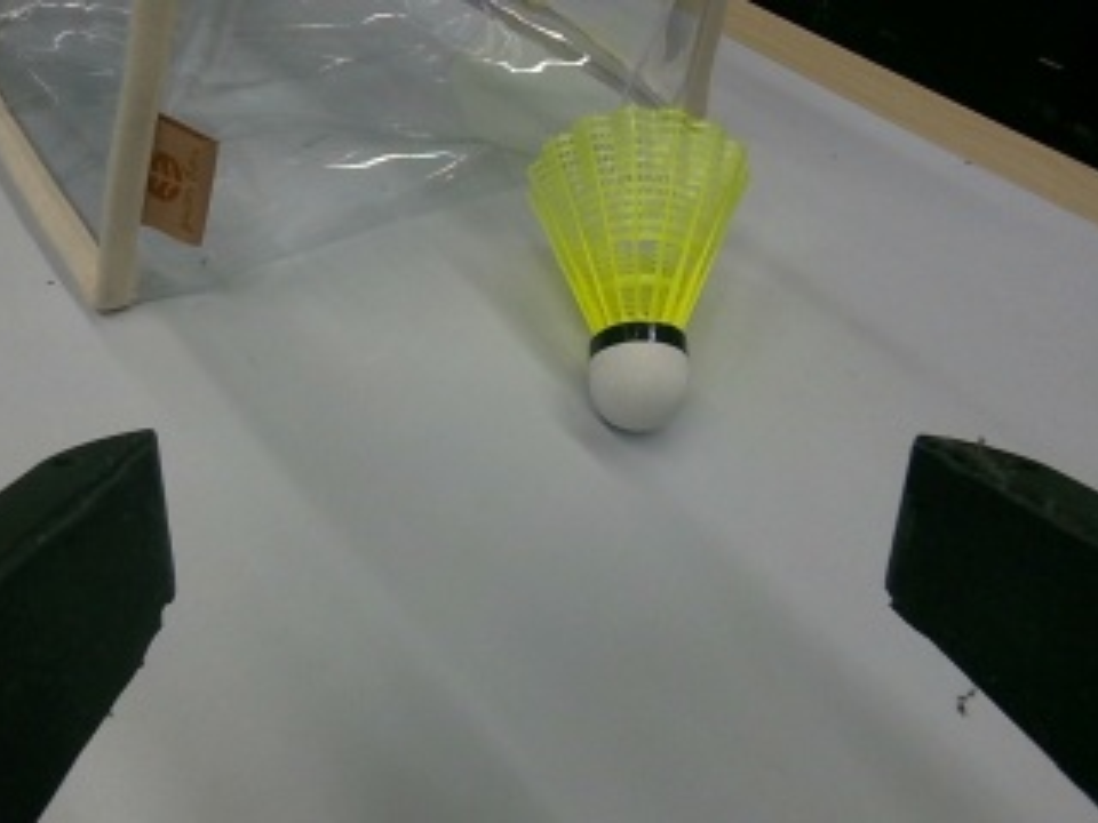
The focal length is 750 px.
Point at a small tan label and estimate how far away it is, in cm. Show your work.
Position in the image: (183, 180)
Edges: (171, 235), (188, 130)
Span in the image = √((188 − 171)² + (235 − 130)²) = 106 px
True span ≈ 2.9 cm
Distance = focal length × true span / span in the image = 750 × 2.9 / 106 = 20.5 cm
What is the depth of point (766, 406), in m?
0.215
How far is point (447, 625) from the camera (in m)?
0.166
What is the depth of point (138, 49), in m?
0.181
